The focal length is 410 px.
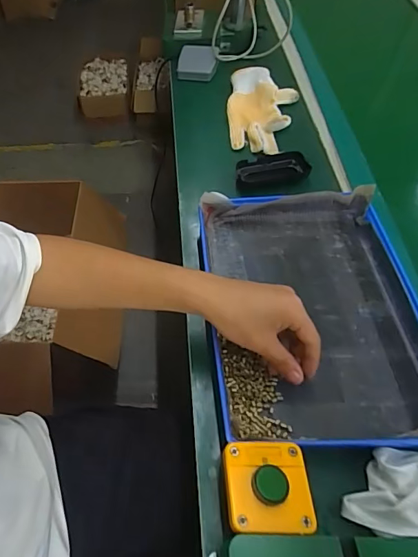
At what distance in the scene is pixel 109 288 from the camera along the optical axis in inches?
17.09

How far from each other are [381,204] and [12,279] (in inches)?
21.45

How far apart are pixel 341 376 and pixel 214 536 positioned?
0.210 metres

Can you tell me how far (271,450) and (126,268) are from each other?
0.715ft

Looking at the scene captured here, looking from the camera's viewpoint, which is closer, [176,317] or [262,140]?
[262,140]

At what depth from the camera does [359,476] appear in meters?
0.454

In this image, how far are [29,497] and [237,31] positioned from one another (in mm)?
938

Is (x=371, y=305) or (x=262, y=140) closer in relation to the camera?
(x=371, y=305)

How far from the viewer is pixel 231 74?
0.805m

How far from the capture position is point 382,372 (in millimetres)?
509

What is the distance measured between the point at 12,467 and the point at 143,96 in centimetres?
162.7

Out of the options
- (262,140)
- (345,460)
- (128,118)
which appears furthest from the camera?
(128,118)

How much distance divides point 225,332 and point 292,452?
118 millimetres

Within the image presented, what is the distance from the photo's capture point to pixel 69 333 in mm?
1270

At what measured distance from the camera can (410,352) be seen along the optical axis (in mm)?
522

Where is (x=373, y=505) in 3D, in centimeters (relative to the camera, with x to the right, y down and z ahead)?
(13.8, 19.9, 43.3)

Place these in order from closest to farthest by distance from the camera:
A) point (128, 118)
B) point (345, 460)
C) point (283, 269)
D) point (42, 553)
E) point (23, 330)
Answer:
point (42, 553) → point (345, 460) → point (283, 269) → point (23, 330) → point (128, 118)

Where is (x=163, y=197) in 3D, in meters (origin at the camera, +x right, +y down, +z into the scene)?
(-0.202, -0.341, 1.620)

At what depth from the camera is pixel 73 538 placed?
0.512m

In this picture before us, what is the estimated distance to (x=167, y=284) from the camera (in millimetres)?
429

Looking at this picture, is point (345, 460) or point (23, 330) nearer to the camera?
point (345, 460)

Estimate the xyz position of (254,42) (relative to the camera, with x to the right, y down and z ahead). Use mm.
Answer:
(91, -529, 885)

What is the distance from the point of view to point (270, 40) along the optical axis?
0.880 m
